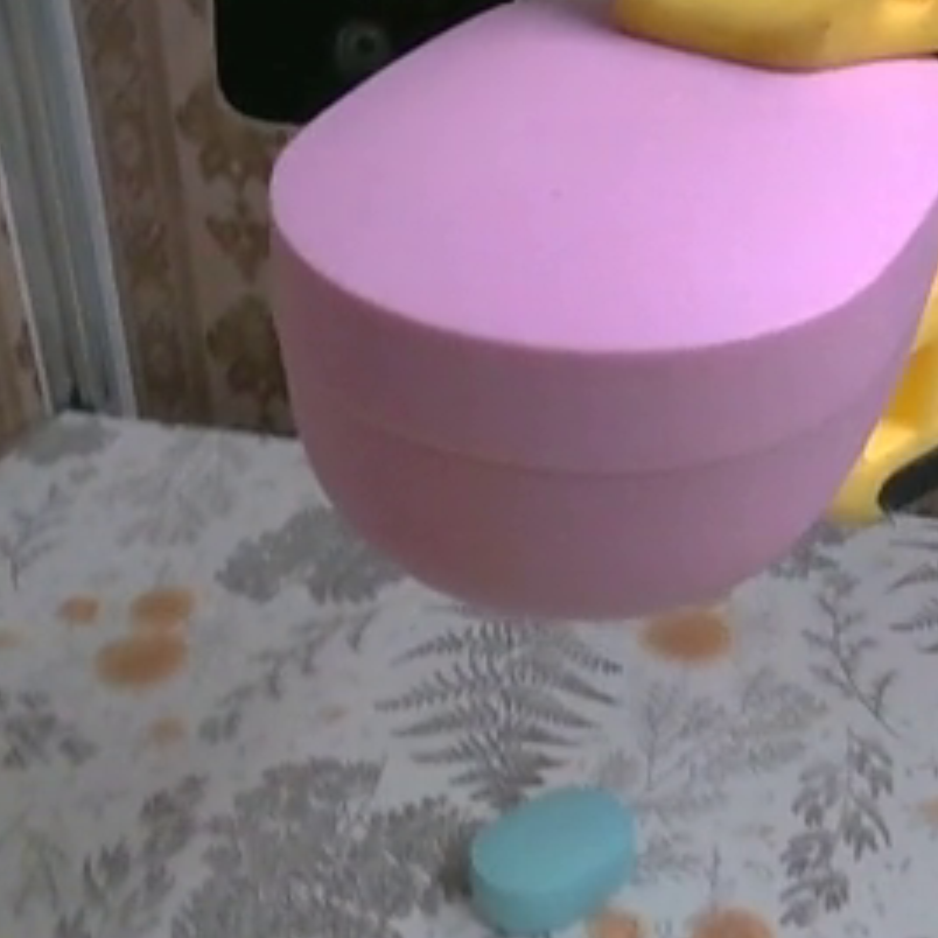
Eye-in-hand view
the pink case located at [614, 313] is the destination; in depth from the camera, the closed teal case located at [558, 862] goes closer
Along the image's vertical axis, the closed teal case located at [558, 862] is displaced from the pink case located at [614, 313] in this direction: down.
